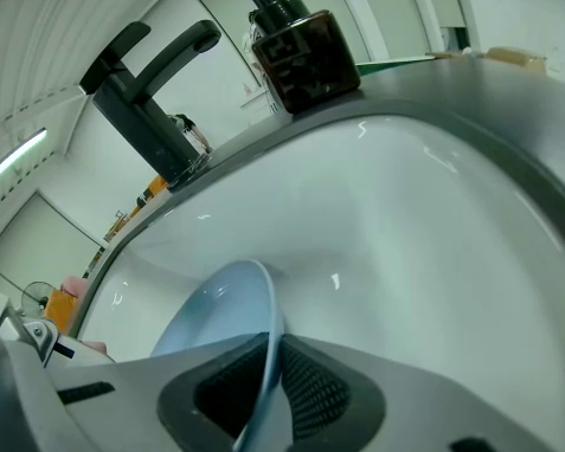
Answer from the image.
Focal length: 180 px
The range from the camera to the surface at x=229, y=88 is 210 cm.
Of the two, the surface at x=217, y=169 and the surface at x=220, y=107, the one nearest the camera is the surface at x=217, y=169.
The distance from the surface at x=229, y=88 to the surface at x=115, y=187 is 306 cm.
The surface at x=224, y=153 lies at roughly 17 cm from the camera.
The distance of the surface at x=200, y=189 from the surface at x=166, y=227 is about 8 cm.
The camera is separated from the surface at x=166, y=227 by 21 cm.
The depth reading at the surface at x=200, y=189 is 17 cm.
